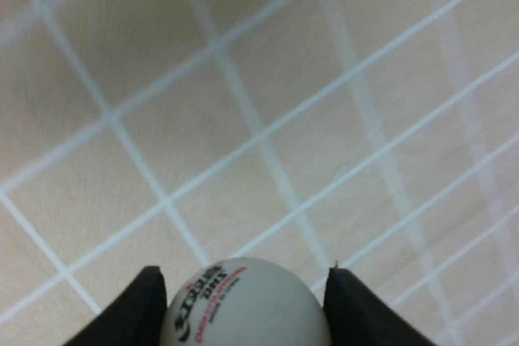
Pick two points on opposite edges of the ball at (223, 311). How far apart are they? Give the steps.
Physical size ≈ 3.5 cm
Endpoints: (167, 311), (322, 311)
Size in pixels = 322 − 167 = 155 px
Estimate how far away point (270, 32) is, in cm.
18.7
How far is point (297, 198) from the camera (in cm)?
21.1
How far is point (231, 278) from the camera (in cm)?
9.5
